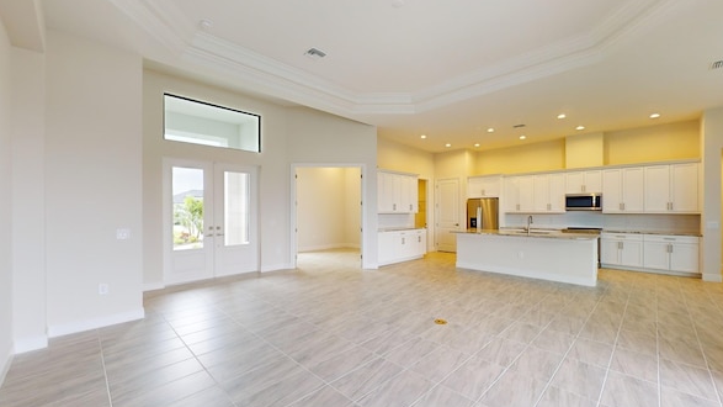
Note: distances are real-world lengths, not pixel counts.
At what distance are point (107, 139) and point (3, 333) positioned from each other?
2075mm

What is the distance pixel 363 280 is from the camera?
562 cm

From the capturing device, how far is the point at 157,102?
5.07 m

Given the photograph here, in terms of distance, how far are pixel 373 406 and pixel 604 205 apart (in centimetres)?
749

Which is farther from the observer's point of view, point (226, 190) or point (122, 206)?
point (226, 190)

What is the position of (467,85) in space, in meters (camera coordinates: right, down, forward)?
(1.79, -1.97, 4.90)

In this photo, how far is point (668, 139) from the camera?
6366 millimetres

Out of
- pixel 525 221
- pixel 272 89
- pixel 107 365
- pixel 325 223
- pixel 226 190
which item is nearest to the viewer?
pixel 107 365

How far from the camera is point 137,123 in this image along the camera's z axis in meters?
3.75

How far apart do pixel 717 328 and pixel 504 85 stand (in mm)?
3960

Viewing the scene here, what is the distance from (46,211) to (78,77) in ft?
4.97

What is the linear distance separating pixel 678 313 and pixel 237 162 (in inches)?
289

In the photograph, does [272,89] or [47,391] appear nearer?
[47,391]

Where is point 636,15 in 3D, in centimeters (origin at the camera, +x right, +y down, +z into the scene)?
(294, -200, 306)

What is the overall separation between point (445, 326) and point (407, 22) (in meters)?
3.59

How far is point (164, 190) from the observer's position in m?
5.22

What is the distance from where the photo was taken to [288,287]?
16.7 feet

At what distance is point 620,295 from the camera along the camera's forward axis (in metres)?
4.43

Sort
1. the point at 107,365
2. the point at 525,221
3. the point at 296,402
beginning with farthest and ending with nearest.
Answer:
the point at 525,221, the point at 107,365, the point at 296,402

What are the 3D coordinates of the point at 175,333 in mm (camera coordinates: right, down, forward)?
(-2022, 1422, 3262)

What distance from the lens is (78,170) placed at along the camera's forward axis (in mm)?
3380

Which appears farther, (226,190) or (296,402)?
(226,190)

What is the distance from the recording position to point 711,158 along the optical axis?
523 cm
